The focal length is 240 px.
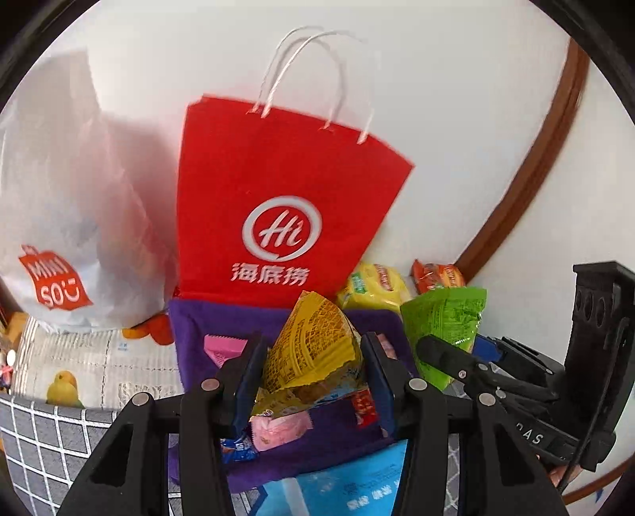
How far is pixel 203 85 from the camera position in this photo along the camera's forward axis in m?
0.189

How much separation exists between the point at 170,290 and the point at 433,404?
0.331 meters

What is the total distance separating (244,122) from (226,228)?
0.359 ft

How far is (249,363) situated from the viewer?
89 mm

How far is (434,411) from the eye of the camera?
60mm

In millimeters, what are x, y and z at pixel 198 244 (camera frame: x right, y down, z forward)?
(-123, -33, 240)

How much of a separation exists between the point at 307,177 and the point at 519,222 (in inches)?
24.14

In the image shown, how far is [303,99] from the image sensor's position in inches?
9.43

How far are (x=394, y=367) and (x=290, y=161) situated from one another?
188mm

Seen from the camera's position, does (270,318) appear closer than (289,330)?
No

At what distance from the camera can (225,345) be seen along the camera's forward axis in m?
0.238

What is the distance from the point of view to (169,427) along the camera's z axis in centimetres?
6.1

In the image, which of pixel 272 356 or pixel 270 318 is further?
pixel 270 318

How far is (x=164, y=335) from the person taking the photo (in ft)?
0.901

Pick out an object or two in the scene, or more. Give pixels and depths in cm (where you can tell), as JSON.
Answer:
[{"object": "yellow snack packet", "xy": [314, 341], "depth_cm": 10.1}, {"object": "red paper bag", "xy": [286, 199], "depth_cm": 23.2}, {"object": "purple felt basket", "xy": [191, 322], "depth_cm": 26.5}, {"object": "white Miniso bag", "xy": [60, 199]}]

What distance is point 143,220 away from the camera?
23.0cm

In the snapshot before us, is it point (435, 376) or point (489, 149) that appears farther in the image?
point (489, 149)

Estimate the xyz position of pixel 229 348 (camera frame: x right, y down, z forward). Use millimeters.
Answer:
(-87, 76, 237)
